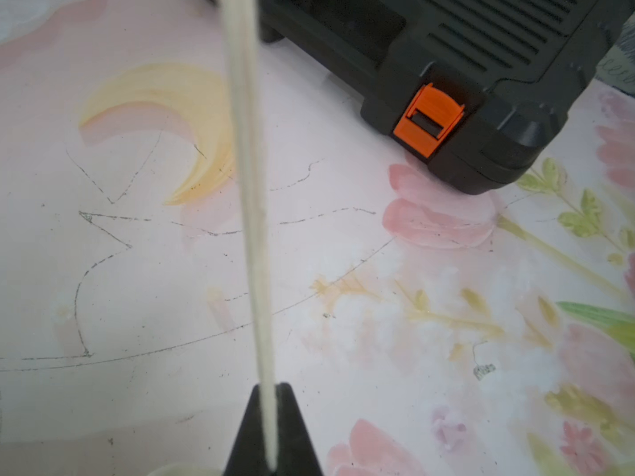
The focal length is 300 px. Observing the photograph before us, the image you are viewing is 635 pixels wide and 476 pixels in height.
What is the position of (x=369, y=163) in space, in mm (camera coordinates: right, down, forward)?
(45, -64, 280)

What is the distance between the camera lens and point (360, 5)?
0.265 meters

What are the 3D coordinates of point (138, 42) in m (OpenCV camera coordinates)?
(-0.183, -0.187, 0.277)

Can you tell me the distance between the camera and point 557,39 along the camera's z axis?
0.263 meters

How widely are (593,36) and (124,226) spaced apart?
39.9cm

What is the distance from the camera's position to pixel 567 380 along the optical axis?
245 mm

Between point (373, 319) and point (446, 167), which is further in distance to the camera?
point (446, 167)

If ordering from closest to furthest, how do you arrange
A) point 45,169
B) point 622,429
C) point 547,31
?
point 45,169
point 622,429
point 547,31

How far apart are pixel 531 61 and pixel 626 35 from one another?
0.945 ft

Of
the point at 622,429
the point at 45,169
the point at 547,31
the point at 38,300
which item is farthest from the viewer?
the point at 547,31

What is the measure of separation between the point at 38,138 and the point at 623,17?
51.5cm

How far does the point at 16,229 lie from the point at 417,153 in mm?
330

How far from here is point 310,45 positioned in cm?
26.6

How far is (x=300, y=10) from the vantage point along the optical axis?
10.31 inches

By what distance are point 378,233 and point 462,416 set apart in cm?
12.9

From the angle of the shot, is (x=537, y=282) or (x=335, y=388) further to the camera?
(x=537, y=282)

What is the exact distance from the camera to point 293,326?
21.4 cm

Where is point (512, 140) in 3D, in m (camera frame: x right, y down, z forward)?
(0.129, -0.063, 0.225)

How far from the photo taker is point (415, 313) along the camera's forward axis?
0.238m

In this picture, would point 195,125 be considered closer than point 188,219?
No

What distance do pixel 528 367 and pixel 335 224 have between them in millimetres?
166

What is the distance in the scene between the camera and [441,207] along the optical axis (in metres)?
0.278

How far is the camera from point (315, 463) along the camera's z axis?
6.6cm
